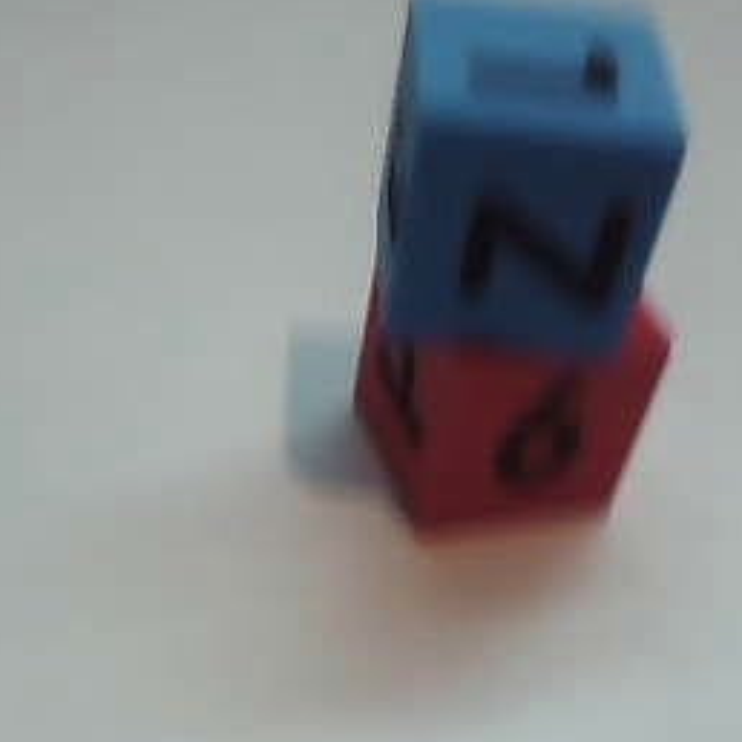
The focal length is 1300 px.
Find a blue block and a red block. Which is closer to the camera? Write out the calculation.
Blue block: at (536, 142), depth ≈ 24.2 cm
Red block: at (487, 429), depth ≈ 28.8 cm
Comparison: 24.2 < 28.8
Closer to the camera: blue block
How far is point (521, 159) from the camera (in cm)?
24.4
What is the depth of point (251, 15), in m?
0.485
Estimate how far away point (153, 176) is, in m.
0.404
